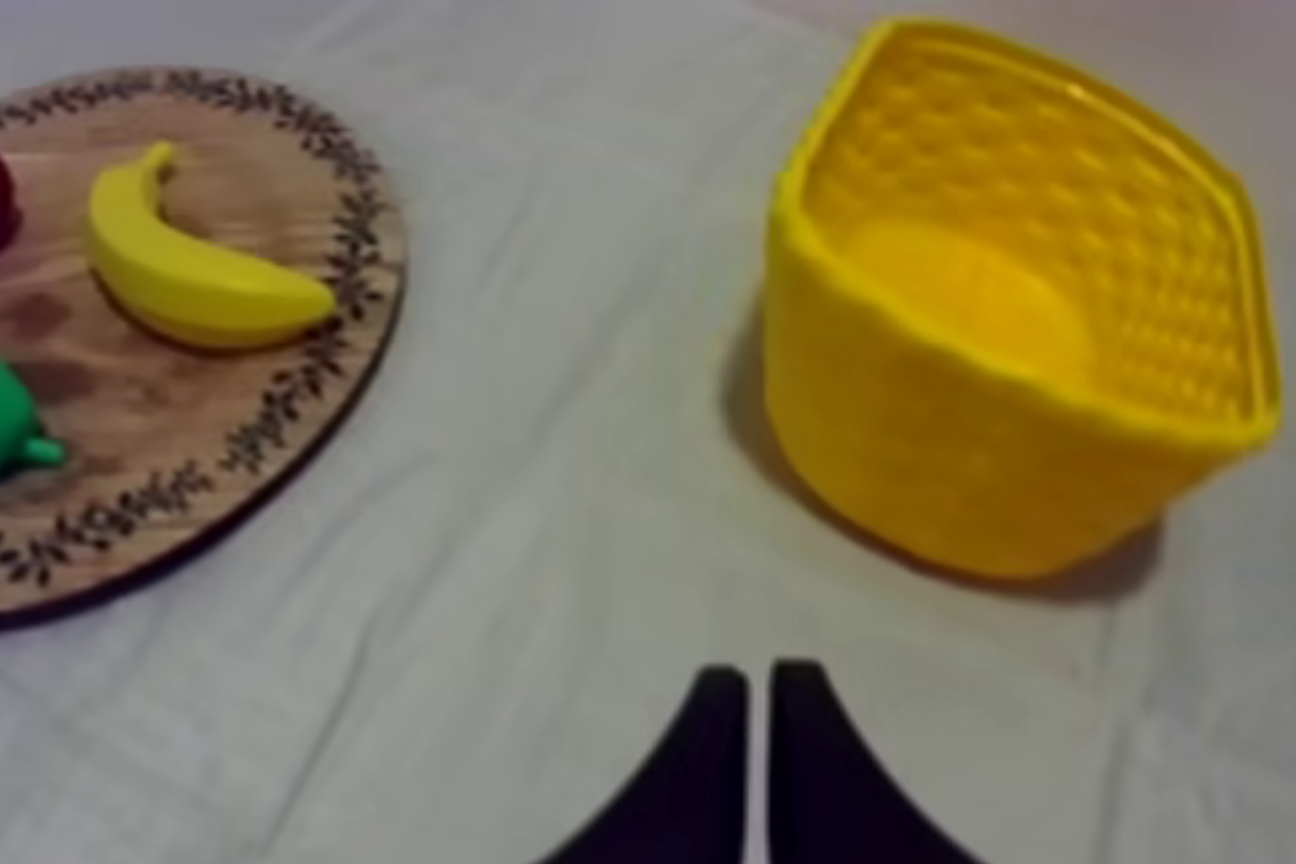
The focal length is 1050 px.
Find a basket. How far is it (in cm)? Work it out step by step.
Position in the image: (996, 457)
Edges: (775, 184), (1240, 458)
Apparent size = √((1240 − 775)² + (458 − 184)²) = 540 px
Actual size ≈ 16.3 cm
Distance = focal length × actual size ÷ apparent size = 1050 × 16.3 ÷ 540 = 31.7 cm
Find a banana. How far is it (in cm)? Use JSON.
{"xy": [191, 266], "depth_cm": 31.2}
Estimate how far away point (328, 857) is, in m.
0.255
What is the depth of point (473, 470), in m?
0.342
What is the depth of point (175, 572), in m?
0.286
